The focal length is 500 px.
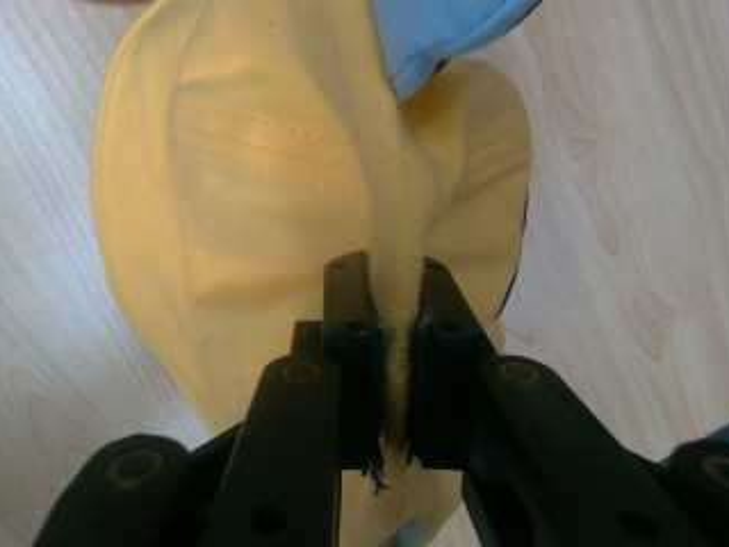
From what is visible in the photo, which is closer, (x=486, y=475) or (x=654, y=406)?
(x=486, y=475)

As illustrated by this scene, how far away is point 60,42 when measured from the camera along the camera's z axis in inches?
7.47

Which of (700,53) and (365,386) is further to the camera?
(700,53)

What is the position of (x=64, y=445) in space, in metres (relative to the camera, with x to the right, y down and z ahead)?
(-0.140, 0.081, 0.222)

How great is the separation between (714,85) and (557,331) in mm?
144

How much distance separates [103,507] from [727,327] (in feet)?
1.081

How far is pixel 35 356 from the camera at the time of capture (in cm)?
21.1

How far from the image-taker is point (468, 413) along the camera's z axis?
0.080 m

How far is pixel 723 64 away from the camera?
10.02 inches

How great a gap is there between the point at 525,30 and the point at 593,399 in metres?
0.194

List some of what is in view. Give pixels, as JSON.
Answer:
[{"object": "yellow fabric", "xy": [306, 172]}]

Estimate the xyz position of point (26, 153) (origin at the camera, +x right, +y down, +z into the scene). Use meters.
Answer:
(-0.140, -0.050, 0.195)

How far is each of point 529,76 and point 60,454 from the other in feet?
0.924

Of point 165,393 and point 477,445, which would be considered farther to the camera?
point 165,393

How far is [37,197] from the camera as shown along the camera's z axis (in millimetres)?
199

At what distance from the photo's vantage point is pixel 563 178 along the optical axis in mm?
249

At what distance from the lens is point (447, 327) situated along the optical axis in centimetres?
8.3

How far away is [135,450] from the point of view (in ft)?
0.197
